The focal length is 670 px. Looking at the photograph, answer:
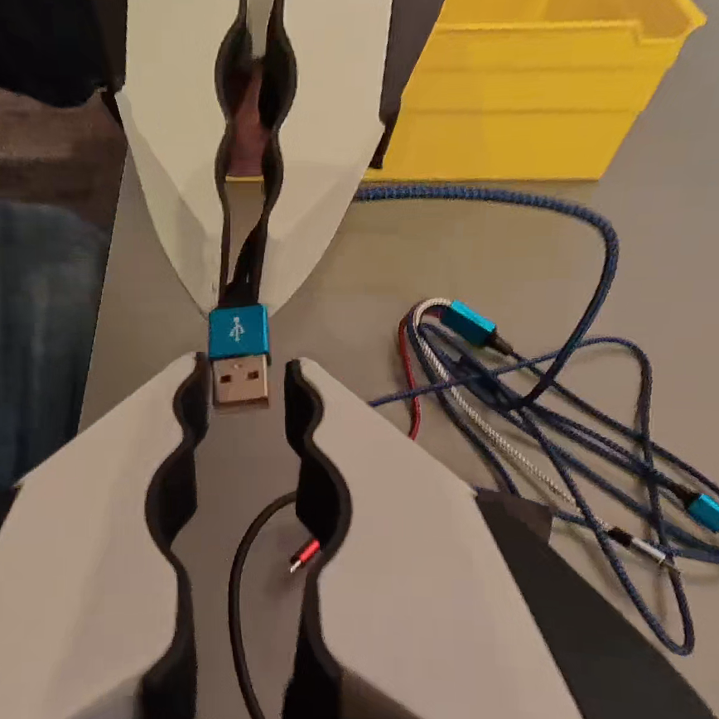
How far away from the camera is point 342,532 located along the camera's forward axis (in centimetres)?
8.7

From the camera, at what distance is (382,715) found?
65 mm

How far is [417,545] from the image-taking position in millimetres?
86

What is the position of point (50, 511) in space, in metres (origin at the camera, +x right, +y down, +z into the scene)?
(-0.042, 0.021, 0.082)

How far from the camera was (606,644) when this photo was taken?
7.6cm

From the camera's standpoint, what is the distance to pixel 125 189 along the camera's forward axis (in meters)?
0.442

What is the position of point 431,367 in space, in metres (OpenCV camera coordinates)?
(0.033, 0.008, 0.356)

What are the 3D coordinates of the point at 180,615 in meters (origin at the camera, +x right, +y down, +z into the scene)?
(-0.021, 0.030, 0.071)

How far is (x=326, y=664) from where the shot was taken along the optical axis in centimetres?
6.8

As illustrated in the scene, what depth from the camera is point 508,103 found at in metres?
0.440

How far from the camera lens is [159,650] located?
0.066m

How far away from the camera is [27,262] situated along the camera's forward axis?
391 mm
